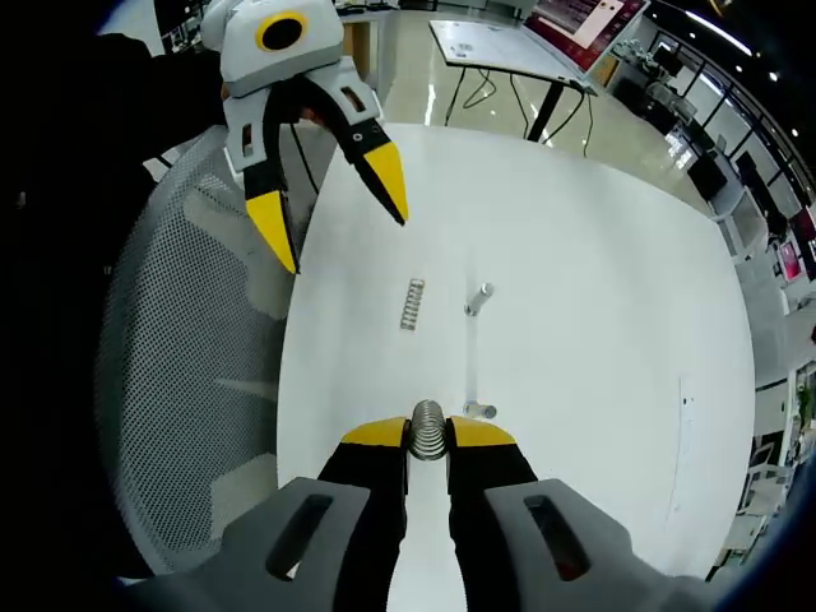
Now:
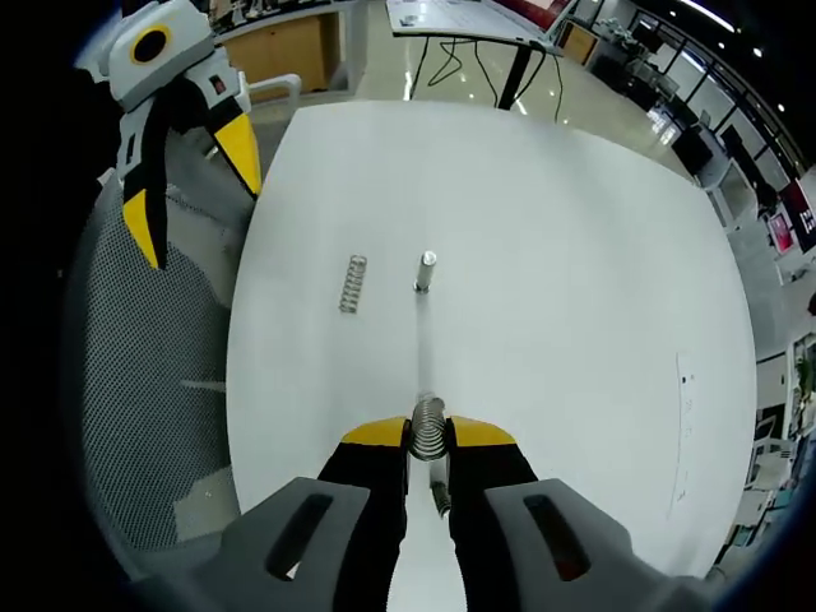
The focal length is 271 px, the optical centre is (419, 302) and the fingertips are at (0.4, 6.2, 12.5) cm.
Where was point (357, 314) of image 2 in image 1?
[415, 332]
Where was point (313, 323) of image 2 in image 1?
[373, 337]
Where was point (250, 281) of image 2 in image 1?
[310, 294]
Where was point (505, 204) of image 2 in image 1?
[543, 237]
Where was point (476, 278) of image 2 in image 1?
[517, 304]
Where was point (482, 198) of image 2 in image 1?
[524, 230]
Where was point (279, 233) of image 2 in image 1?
[339, 251]
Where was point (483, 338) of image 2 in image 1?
[520, 358]
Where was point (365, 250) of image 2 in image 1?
[423, 273]
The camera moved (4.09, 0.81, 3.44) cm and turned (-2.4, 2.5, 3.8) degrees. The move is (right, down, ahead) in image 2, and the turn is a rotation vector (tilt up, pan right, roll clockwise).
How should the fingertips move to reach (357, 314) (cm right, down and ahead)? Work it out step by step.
Match in image 1: (415, 332)
Lens distortion: small
Corrected for the turn = (415, 332) rotated by (2.4, -2.5, -3.8) degrees = (405, 321)
Shift in x = 405 - 357 = 48 px
Pixels from centre = 405 - 419 = -14 px
Depth = (focal length * move right - pixels from centre * move ahead) / shift = (271 * 4.09 - (-14) * 3.44) / 48 = (1108.39 - (-48.16)) / 48 = 1156.55 / 48 = 24.1 cm
Right of the camera ≈ -5.7 cm
Down from the camera ≈ 1.1 cm
From the fingertips = (right, down, depth) - fingertips = (-5.7, 1.1, 24.1) - (0.4, 6.2, 12.5) = (-6.1, -5.1, 11.6) cm
Is that point where the fingertips would close? no
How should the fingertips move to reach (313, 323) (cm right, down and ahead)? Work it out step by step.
Match in image 1: (373, 337)
Lens distortion: too large to triangulate
Depth by eye ≈ 22.9 cm
Right of the camera ≈ -9.6 cm
Down from the camera ≈ 1.8 cm
From the fingertips = (right, down, depth) - fingertips = (-9.6, 1.8, 22.9) - (0.4, 6.2, 12.5) = (-10.0, -4.4, 10.4) cm
Is that point where the fingertips would close? no
